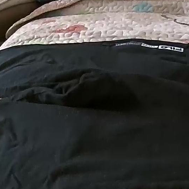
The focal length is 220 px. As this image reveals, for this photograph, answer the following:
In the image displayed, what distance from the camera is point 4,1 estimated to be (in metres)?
0.637

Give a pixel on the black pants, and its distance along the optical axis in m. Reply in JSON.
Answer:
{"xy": [98, 148], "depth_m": 0.207}

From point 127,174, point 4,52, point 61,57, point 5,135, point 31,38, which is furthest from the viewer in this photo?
point 31,38

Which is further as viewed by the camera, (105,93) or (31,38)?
(31,38)

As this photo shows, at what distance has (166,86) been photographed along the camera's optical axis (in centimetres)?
24.7

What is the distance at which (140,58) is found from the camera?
1.159ft

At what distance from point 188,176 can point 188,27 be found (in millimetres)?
418

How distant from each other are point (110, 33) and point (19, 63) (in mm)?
197

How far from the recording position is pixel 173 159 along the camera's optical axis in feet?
0.607

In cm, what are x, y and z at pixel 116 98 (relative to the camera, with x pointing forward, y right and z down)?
(25.3, 2.6, 0.5)

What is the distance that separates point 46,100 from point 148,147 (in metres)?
0.142

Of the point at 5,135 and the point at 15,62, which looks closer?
the point at 5,135

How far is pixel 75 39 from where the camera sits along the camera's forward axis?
0.467m

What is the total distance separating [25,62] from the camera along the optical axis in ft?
1.276

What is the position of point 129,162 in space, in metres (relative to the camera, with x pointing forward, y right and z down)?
(0.189, 0.031, 0.061)

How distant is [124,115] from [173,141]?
0.208 ft

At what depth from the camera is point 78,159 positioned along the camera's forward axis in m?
0.199

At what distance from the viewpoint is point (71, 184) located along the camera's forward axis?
0.175 metres
